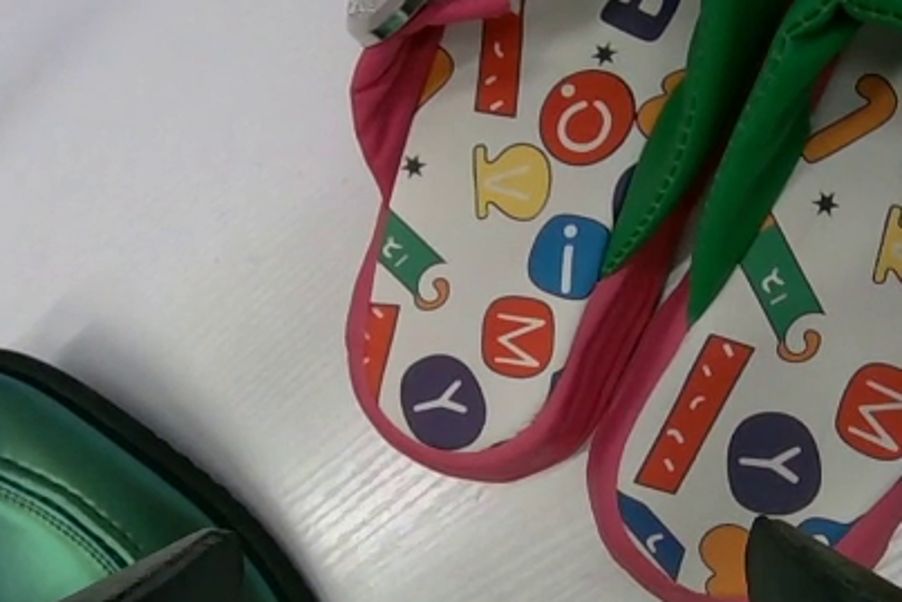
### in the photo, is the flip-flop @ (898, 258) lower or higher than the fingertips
Higher.

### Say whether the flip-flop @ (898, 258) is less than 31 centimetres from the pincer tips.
Yes.

